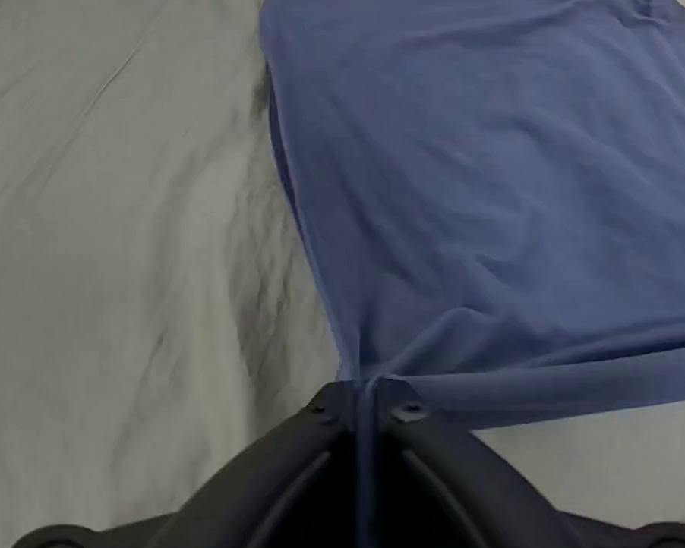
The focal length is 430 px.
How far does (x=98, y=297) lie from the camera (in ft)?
0.694

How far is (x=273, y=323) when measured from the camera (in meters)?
0.209

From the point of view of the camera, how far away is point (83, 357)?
0.196 metres

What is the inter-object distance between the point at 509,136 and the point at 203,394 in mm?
238

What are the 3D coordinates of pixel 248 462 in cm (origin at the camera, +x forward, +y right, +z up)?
(7.8, -1.8, -3.7)

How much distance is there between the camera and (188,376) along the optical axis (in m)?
0.195

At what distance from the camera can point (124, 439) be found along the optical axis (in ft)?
0.585

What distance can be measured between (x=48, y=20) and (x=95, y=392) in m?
0.437

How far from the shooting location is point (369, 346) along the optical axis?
197 mm

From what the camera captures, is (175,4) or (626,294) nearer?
(626,294)

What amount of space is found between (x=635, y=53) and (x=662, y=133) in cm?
12.0

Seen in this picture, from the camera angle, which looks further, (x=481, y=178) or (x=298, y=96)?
(x=298, y=96)

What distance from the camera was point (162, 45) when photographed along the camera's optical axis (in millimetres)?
321

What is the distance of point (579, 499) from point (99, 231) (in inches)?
11.30

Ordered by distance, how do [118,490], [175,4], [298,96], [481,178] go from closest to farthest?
[118,490], [481,178], [298,96], [175,4]

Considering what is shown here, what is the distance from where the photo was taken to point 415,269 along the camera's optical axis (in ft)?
0.712

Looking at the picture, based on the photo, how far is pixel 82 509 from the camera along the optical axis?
0.527ft

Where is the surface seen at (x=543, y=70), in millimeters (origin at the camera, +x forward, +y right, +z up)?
(297, 163, 161)

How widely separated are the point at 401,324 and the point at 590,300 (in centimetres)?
10.4

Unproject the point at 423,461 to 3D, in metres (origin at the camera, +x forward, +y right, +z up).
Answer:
(0.077, 0.015, -0.036)

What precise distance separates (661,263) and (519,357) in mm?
119

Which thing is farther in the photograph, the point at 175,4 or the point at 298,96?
the point at 175,4

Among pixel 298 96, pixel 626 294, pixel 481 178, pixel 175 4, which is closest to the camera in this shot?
pixel 626 294
